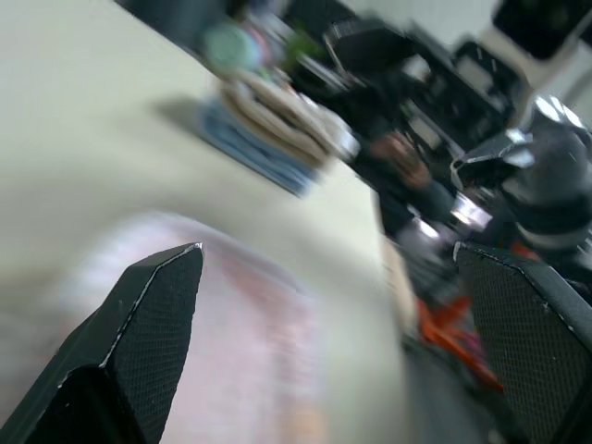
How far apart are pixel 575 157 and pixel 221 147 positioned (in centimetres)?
33.2

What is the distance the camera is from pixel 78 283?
0.177 meters

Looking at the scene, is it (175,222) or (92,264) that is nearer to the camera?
(92,264)

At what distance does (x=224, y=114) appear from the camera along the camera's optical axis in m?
0.408

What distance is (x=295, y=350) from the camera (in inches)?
9.10

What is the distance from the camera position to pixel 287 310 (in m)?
0.254

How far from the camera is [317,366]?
0.760 ft

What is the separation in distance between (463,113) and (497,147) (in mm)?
62

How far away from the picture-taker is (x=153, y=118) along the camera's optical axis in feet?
1.254

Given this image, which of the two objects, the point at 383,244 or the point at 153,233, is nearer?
the point at 153,233

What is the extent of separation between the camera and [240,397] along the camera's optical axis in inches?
6.99

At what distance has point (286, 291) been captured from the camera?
0.268 meters

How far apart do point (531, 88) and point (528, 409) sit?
18.2 cm

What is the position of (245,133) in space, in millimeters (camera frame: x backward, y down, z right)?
(-419, -103, -58)

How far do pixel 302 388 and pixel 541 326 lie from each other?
16.9 cm

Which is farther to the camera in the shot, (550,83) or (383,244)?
(383,244)

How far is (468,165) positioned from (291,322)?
15.9 centimetres

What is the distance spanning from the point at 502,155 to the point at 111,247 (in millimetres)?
200

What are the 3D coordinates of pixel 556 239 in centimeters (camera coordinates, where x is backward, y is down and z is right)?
(-31.6, 1.4, 22.9)

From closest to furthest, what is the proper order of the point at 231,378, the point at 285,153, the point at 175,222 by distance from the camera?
the point at 231,378
the point at 175,222
the point at 285,153

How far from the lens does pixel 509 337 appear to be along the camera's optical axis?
2.98 inches

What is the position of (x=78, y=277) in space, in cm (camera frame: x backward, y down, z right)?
(-18.0, 2.7, -10.9)

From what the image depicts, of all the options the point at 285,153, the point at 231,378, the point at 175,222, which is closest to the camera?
the point at 231,378
